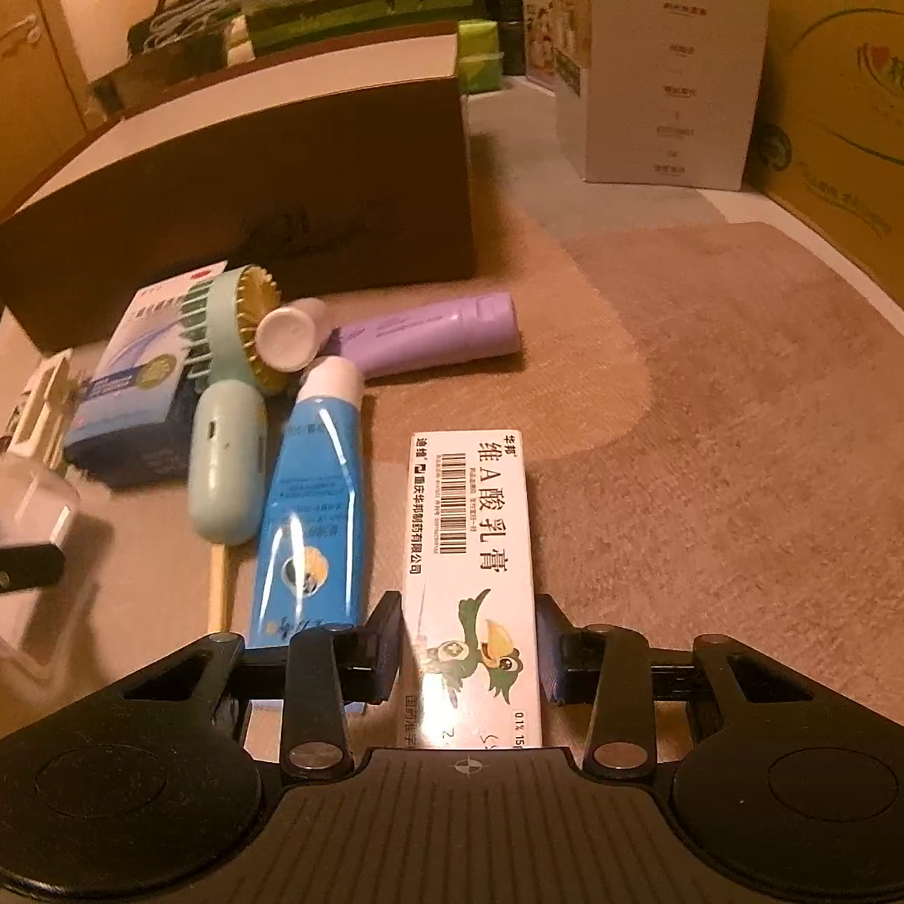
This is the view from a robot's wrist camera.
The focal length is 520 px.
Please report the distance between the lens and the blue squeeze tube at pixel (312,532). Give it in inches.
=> It's 7.3 inches away.
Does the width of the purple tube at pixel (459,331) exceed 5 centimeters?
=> no
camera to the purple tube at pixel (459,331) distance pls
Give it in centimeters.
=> Estimated at 22.1 centimeters.
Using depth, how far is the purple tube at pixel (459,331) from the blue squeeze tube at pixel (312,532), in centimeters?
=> The distance is about 10.6 centimeters.
